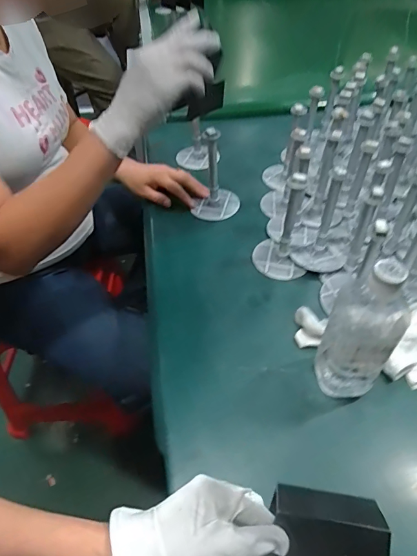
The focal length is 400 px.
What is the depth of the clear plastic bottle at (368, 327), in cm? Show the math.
Edges: (401, 263), (325, 394)
Real size ≈ 16.6 cm
Size in the image = sqrt((401 - 325)^2 + (394 - 263)^2) = 151 px
Distance from the camera = focal length * real size / size in the image = 400 * 16.6 / 151 = 44.0 cm
